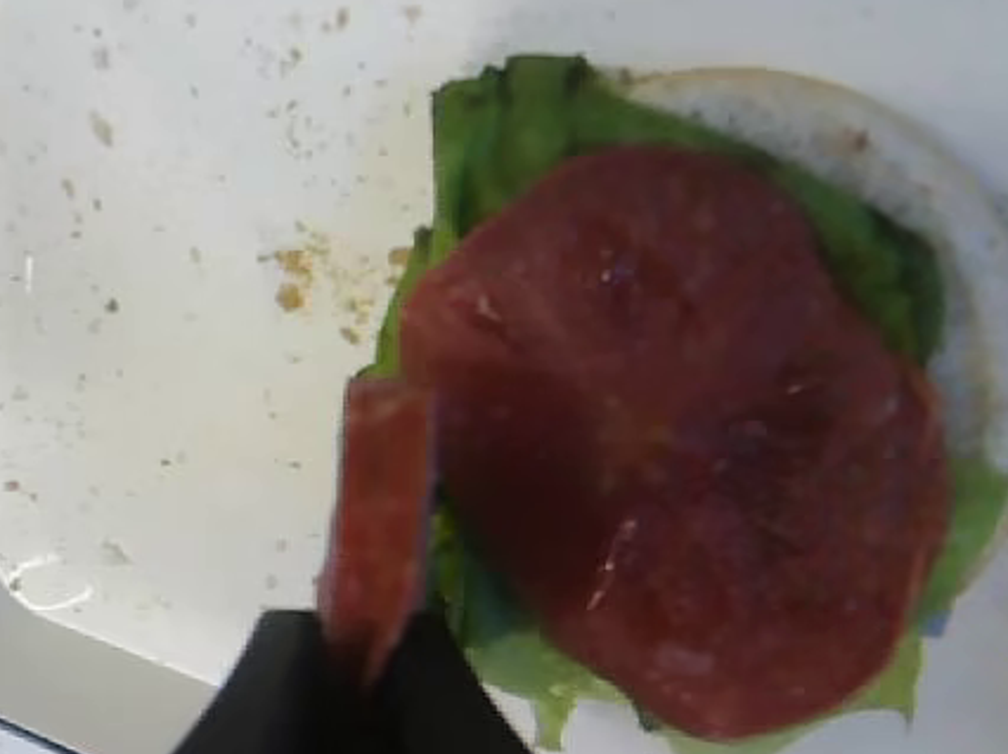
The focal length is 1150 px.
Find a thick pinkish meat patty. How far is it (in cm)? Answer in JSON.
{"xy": [379, 504], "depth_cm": 10.5}
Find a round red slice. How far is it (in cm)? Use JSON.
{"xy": [682, 433], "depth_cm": 15.6}
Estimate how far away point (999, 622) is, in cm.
17.4
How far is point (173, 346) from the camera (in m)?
0.224
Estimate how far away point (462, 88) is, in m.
0.172
